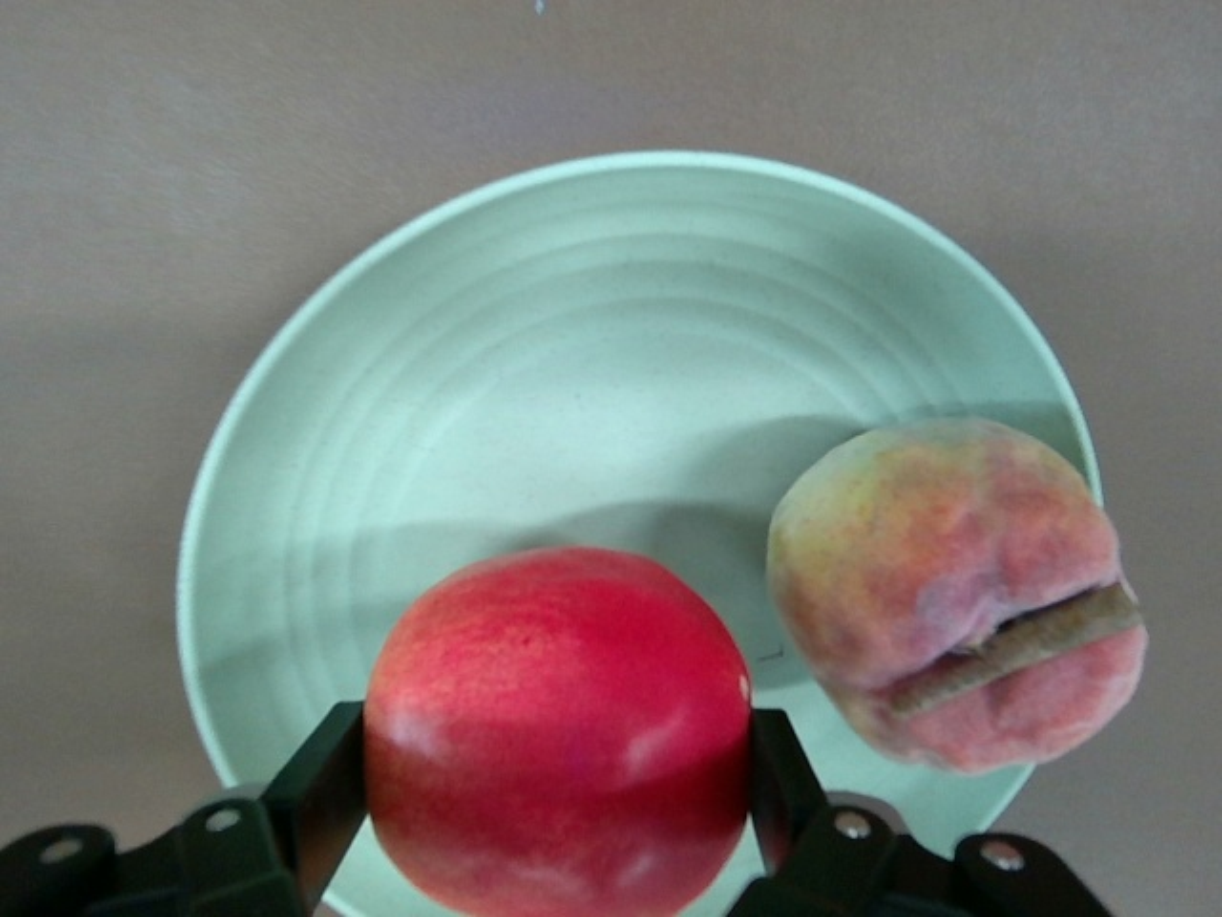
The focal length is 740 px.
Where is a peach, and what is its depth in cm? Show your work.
Pixel: (955, 595)
Opposite edges: (864, 435), (1058, 758)
Span in the image = sqrt((1058 - 864)^2 + (758 - 435)^2) = 377 px
True span: about 7.8 cm
Distance = focal length * true span / span in the image = 740 * 7.8 / 377 = 15.3 cm
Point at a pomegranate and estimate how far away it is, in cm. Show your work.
Pixel: (558, 732)
Opposite edges: (365, 732), (747, 732)
Span in the image = 747 - 365 = 382 px
True span: about 7.2 cm
Distance = focal length * true span / span in the image = 740 * 7.2 / 382 = 13.9 cm
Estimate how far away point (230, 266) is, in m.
0.17
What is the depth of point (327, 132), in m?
0.17
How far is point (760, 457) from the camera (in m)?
0.20
